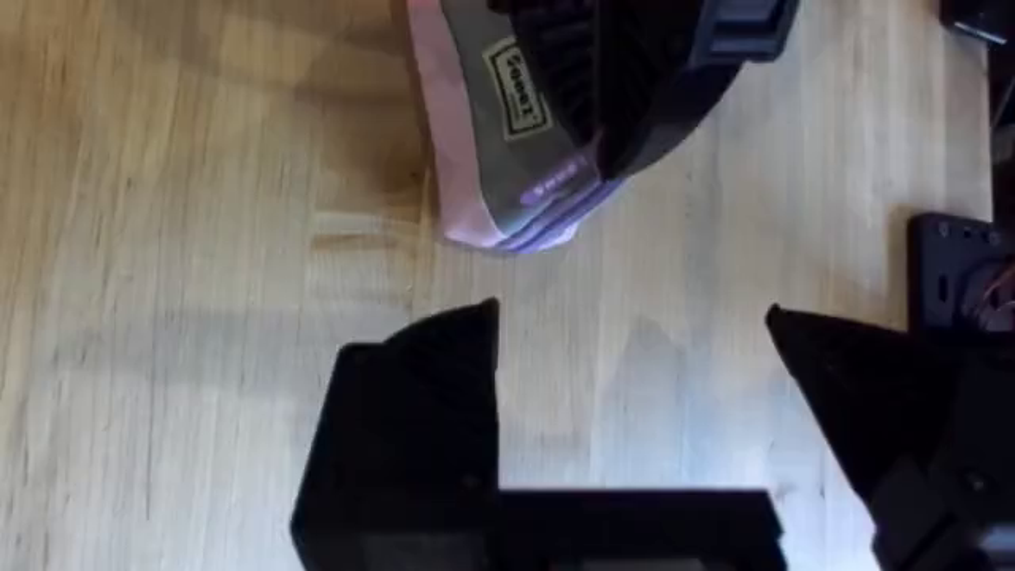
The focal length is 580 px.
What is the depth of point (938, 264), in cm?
33.9
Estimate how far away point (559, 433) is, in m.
0.274
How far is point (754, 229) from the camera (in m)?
0.318
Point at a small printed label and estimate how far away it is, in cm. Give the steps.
Location: (524, 103)
Edges: (499, 42), (530, 135)
Apparent size = √((530 − 499)² + (135 − 42)²) = 98 px
Actual size ≈ 3.7 cm
Depth = focal length × actual size / apparent size = 580 × 3.7 / 98 = 21.9 cm
